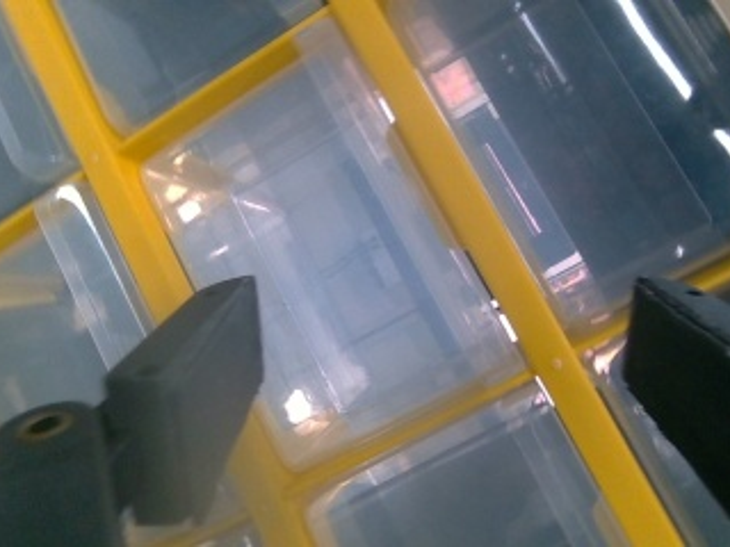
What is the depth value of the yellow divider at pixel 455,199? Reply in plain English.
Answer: The z-distance from the camera to the yellow divider at pixel 455,199 is 14 centimeters.
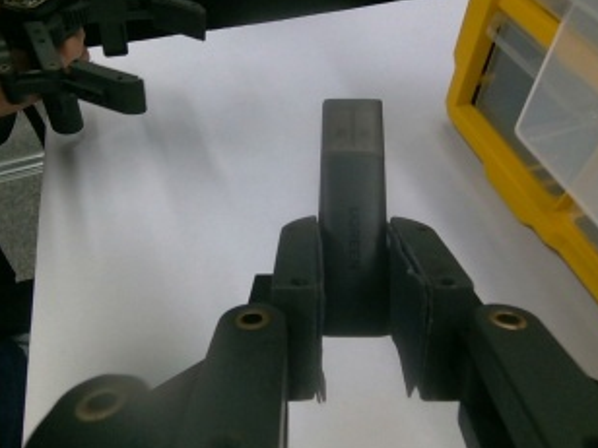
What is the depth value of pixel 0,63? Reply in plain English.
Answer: The z-distance from the camera to pixel 0,63 is 22 centimeters.
